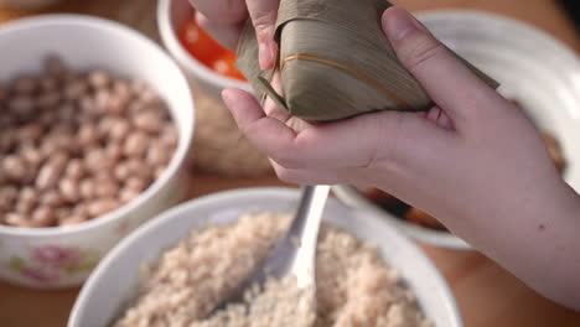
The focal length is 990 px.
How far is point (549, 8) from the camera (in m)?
0.629
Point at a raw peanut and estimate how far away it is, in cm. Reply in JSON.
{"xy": [51, 171], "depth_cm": 53.1}
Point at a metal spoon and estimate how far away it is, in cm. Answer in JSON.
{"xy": [290, 248], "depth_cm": 47.5}
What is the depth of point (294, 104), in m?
0.350
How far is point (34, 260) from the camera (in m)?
0.490
